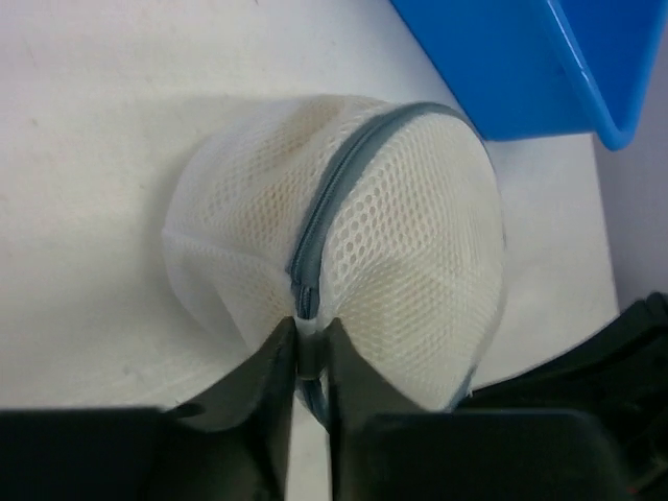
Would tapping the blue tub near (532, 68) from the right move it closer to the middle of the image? Yes
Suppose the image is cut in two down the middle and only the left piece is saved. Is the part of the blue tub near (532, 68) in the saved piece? No
